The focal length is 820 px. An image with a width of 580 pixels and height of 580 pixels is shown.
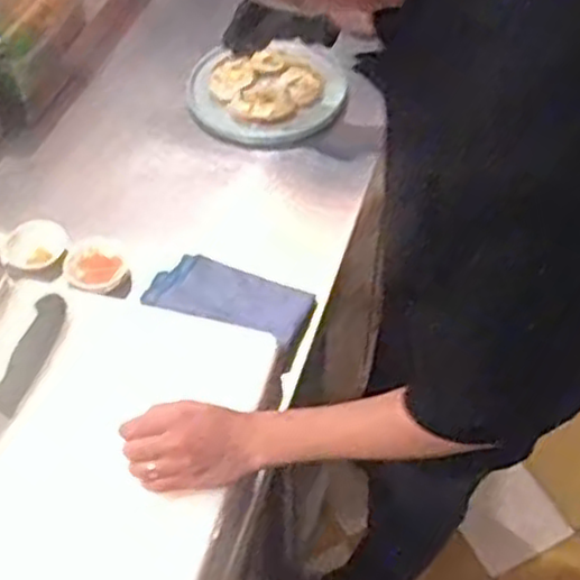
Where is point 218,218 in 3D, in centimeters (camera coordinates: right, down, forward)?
(-9.6, -9.6, 109.8)

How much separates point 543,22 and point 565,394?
559mm

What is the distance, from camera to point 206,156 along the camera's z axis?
1.118m

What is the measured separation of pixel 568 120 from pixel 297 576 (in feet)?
3.491

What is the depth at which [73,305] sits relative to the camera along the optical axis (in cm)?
86.4

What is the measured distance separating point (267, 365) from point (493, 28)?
384mm

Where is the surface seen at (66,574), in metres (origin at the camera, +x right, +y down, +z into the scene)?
(-0.220, 0.281, 0.793)

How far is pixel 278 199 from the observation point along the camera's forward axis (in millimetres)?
1077

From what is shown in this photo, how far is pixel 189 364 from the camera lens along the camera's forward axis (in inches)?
33.60

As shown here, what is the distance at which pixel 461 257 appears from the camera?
3.311 ft

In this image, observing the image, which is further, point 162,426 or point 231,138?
point 231,138

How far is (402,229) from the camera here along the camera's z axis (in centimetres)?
101.6

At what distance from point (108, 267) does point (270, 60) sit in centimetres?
38.4

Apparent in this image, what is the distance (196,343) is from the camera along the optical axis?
2.831 feet

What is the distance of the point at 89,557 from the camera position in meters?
0.804

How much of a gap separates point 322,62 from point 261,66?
87mm

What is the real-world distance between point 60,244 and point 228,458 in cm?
39.8

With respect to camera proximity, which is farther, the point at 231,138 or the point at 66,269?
the point at 231,138

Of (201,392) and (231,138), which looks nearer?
(201,392)

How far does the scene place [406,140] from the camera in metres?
0.910

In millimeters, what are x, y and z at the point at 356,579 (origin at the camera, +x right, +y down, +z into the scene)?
(126, 549, 1544)

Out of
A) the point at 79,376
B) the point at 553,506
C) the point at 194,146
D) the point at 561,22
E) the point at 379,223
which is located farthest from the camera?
the point at 553,506

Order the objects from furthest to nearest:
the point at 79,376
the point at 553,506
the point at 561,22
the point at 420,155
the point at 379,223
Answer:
the point at 553,506 → the point at 379,223 → the point at 420,155 → the point at 79,376 → the point at 561,22
